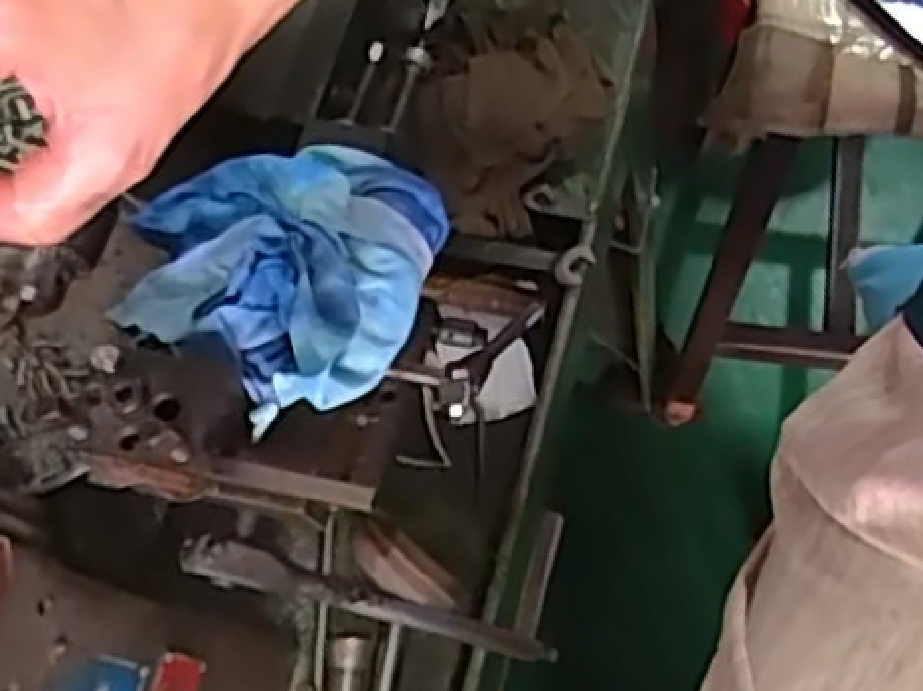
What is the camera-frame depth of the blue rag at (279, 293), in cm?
44.1
